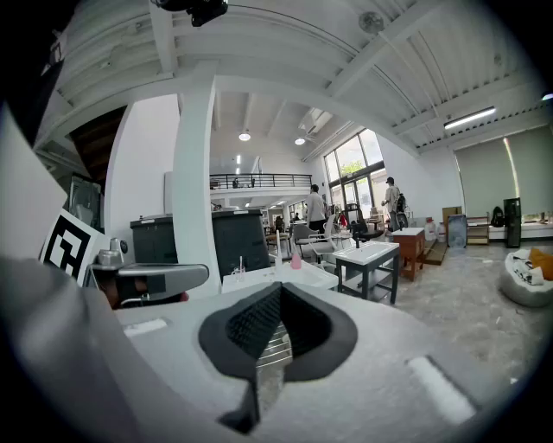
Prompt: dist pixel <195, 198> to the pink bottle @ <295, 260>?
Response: Roughly 0.87 meters.

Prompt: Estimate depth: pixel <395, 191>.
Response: Roughly 2.66 meters.

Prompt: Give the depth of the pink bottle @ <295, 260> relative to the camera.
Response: Roughly 1.05 meters.

